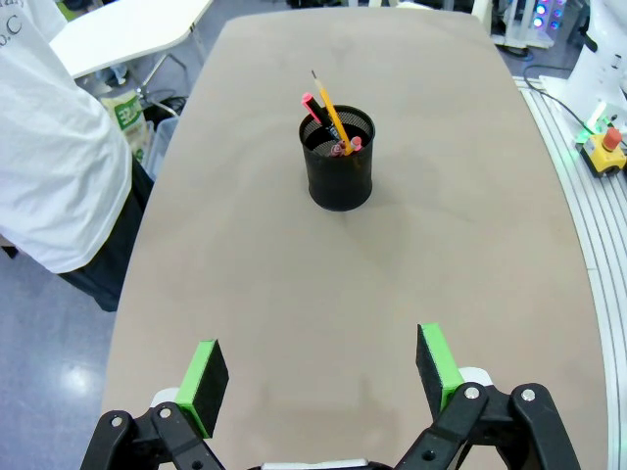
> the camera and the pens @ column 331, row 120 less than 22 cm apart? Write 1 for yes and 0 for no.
0
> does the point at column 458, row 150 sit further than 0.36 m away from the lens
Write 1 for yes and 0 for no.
1
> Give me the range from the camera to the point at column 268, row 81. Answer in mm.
approx. 583 mm
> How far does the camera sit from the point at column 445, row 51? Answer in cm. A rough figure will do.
approx. 59 cm
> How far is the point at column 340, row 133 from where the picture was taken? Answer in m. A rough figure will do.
approx. 0.35 m
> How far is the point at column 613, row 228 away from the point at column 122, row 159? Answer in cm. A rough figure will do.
approx. 98 cm
